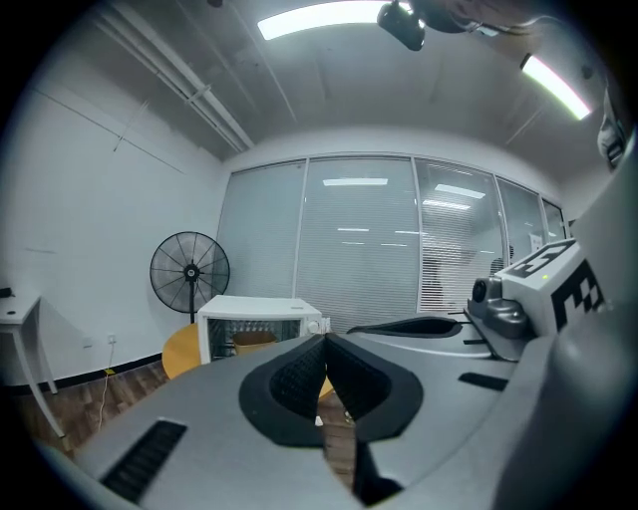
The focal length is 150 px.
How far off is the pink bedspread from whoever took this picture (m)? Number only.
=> not in the image
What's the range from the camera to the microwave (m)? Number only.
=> 0.7
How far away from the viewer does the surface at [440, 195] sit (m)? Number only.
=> 1.1
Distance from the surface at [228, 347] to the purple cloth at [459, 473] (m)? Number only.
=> purple cloth not found
